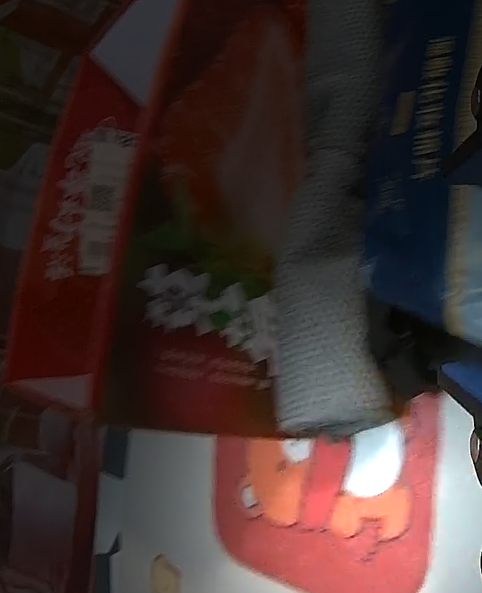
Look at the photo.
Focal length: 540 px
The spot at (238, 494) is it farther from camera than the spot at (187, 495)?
No
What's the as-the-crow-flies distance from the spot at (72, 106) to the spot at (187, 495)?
Approximately 310 millimeters
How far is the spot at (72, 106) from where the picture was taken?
Approximately 414 millimeters
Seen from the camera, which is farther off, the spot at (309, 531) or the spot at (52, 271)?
The spot at (52, 271)
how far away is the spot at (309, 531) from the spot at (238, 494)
Approximately 64 millimeters
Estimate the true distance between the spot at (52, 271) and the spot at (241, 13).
Approximately 237 millimeters
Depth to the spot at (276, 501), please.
Approximately 268 millimeters
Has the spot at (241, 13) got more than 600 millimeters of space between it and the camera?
No
